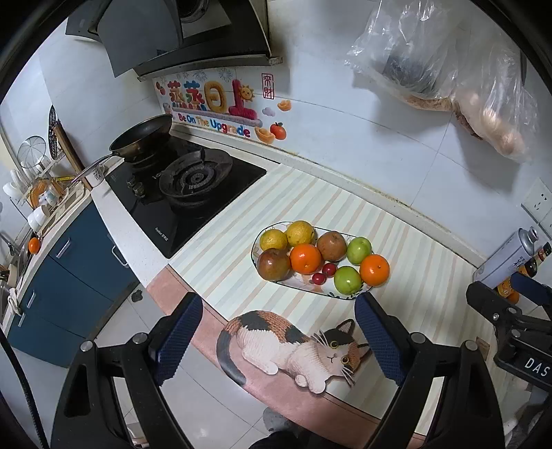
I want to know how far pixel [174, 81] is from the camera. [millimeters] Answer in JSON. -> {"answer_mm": 679}
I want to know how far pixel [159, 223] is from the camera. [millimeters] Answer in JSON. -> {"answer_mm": 556}
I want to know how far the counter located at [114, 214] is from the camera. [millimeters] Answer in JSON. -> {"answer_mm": 601}
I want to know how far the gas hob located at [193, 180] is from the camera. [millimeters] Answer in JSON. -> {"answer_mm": 636}
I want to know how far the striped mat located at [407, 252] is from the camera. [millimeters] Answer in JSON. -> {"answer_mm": 473}
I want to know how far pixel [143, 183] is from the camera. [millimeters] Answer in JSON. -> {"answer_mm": 683}
